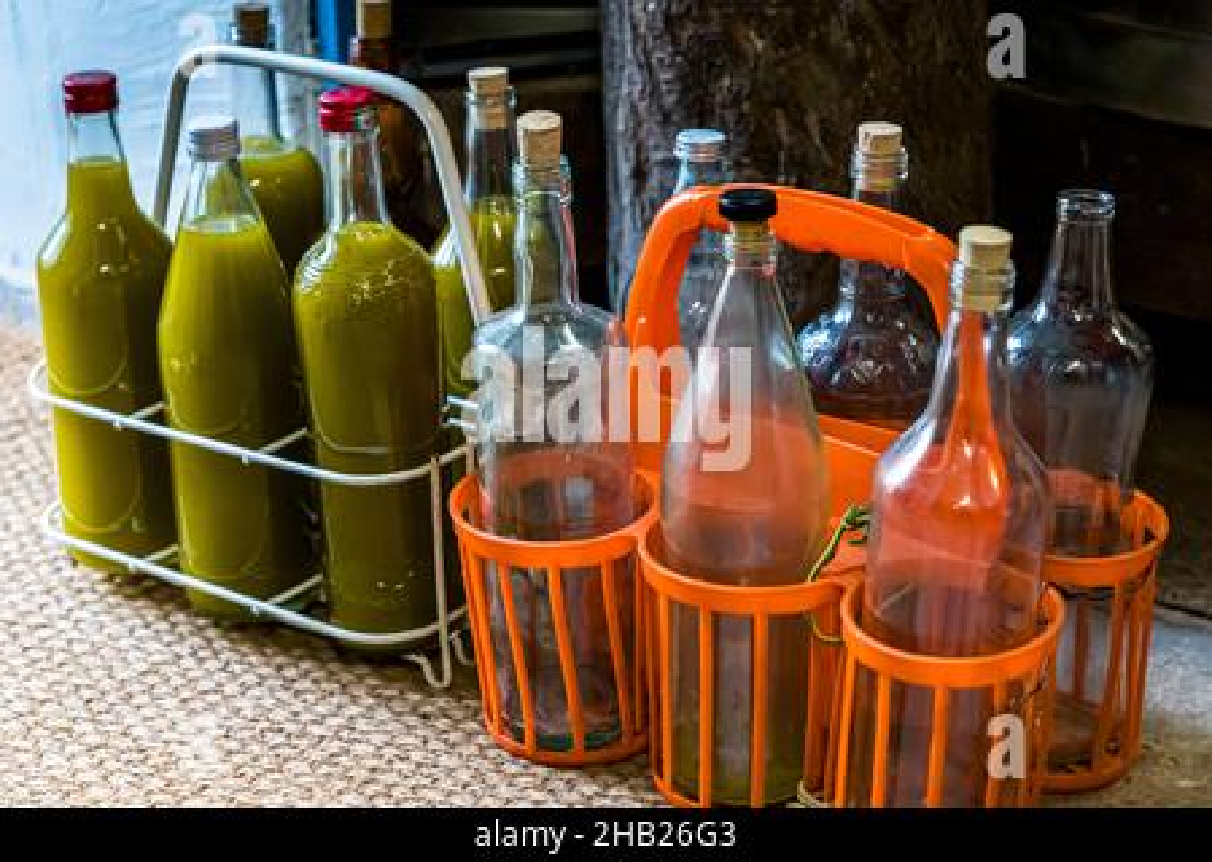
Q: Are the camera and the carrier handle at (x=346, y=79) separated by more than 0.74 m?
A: Yes.
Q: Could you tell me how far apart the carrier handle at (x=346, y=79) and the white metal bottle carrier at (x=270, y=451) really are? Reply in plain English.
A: approx 0.2 m
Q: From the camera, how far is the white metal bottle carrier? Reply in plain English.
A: The camera is 1.6 m from the white metal bottle carrier.
